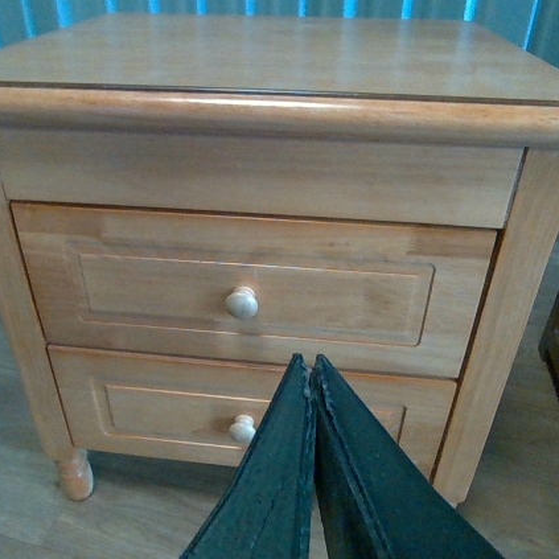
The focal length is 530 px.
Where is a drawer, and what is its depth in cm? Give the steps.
Pixel: (379, 298)
Edges: (27, 274), (477, 304)
Apparent size = √((477 - 27)² + (304 - 274)²) = 451 px
Real size ≈ 36.3 cm
Distance from the camera = focal length × real size / apparent size = 530 × 36.3 / 451 = 42.7 cm
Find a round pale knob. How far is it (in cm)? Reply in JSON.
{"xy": [242, 304], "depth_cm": 41.0}
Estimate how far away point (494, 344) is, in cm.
42.2
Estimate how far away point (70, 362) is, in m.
0.491
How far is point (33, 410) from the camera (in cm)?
53.3
